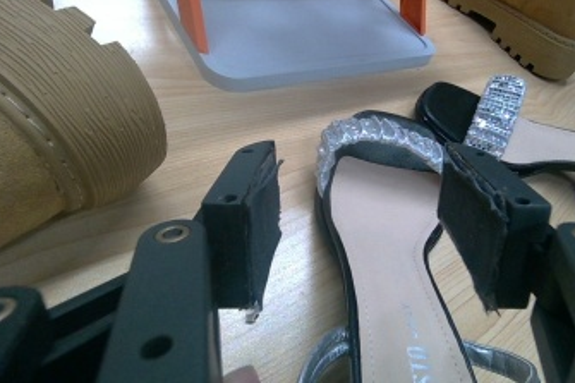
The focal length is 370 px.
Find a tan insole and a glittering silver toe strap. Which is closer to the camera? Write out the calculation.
Tan insole: at (383, 196), depth ~ 23.2 cm
Glittering silver toe strap: at (502, 100), depth ~ 29.6 cm
Depths: 23.2 < 29.6
Closer: tan insole
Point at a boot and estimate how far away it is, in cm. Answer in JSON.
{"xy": [544, 7], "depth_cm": 42.1}
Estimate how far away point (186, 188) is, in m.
0.208
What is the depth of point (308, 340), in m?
0.181
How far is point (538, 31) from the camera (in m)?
0.432
